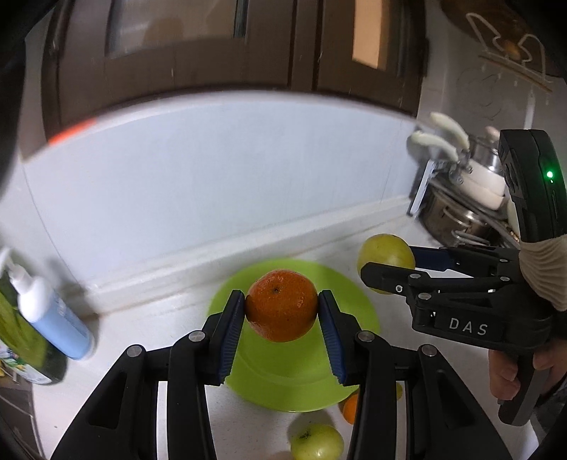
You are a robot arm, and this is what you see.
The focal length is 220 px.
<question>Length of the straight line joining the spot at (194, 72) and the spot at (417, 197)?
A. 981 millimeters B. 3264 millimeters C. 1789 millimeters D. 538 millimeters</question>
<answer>D</answer>
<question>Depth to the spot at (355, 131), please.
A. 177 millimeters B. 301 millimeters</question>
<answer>B</answer>
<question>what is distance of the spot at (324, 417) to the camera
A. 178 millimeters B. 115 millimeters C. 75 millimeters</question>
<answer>A</answer>
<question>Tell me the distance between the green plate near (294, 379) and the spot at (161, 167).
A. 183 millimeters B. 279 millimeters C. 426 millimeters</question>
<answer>B</answer>
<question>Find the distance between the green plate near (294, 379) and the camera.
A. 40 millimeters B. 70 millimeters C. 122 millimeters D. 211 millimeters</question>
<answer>D</answer>
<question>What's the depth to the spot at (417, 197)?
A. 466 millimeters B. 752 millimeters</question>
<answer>A</answer>
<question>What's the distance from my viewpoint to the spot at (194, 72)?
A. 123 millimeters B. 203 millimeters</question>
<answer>B</answer>
